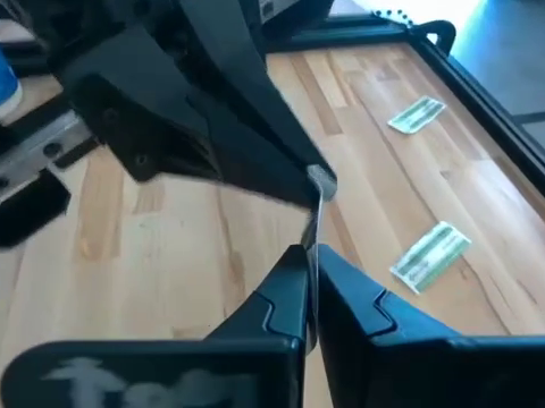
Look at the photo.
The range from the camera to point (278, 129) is 4.5 inches.
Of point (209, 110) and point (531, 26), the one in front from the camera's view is point (209, 110).
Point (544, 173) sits 15.7 inches from the camera.
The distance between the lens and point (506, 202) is 15.5 inches.
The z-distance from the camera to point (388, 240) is 14.2 inches.
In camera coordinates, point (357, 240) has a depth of 14.2 inches.
